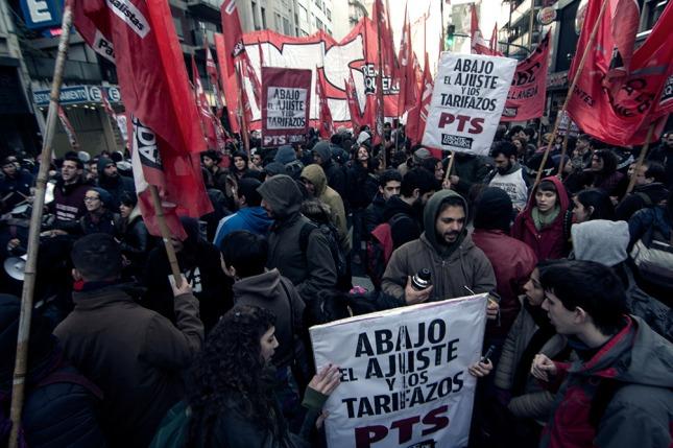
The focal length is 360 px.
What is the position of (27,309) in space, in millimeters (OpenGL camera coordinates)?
(-1165, -323, -1361)

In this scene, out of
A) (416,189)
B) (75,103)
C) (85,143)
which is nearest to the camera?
(416,189)

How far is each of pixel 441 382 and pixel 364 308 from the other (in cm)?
62

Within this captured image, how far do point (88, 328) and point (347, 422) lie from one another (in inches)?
56.5

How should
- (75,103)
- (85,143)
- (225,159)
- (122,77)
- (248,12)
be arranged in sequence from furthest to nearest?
1. (248,12)
2. (85,143)
3. (75,103)
4. (225,159)
5. (122,77)

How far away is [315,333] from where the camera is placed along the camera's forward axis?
1820mm

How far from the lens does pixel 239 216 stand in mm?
3670

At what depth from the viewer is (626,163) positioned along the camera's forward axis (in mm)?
5379

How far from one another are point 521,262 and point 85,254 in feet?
9.12

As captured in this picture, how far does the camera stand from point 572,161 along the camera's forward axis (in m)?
7.92

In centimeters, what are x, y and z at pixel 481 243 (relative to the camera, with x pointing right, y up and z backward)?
(111, -15, -276)

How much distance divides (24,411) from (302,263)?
186 centimetres

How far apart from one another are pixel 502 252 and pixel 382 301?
1.09 metres

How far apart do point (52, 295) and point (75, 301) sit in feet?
5.10

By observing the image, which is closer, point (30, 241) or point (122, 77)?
point (30, 241)

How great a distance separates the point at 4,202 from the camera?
18.5 ft

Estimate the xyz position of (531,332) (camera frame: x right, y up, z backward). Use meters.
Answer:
(1.16, -0.65, -2.15)

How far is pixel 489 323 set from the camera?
262 cm

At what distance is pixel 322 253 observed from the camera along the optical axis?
288 cm

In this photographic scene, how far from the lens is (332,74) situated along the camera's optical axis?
1338 cm

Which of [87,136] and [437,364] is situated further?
[87,136]

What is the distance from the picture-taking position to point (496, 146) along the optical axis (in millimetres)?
5102

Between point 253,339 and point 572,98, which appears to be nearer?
point 253,339
